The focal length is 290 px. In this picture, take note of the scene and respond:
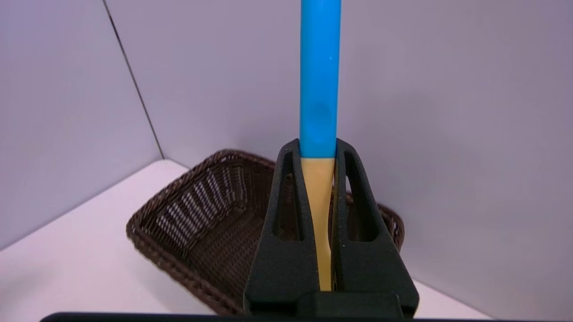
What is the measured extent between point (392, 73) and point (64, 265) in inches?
20.26

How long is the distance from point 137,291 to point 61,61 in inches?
14.51

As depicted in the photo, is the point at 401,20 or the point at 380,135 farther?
the point at 380,135

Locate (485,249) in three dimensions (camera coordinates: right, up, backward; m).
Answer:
(0.204, -0.090, -0.298)

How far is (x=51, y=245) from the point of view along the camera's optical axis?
459 millimetres

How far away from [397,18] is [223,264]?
35.6cm

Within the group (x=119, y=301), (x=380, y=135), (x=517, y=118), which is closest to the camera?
(x=517, y=118)

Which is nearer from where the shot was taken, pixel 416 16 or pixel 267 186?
pixel 416 16

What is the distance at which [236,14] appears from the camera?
13.16 inches

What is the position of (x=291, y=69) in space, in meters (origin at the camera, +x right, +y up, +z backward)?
(0.003, 0.105, -0.327)

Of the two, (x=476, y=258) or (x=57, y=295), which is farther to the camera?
(x=57, y=295)

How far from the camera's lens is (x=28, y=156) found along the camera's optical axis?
449 millimetres

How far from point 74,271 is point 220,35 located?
1.291ft

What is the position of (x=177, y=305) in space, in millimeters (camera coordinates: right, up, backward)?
(-141, -182, -368)

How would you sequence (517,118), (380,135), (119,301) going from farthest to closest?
(119,301), (380,135), (517,118)

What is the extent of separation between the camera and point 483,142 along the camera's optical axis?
248 mm

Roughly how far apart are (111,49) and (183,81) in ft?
0.52

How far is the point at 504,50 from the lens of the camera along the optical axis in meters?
0.21

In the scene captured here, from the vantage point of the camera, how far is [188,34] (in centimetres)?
39.9

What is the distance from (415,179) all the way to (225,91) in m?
0.28

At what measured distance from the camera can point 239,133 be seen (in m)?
0.45

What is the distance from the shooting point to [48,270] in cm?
42.2

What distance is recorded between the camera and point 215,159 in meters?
0.44
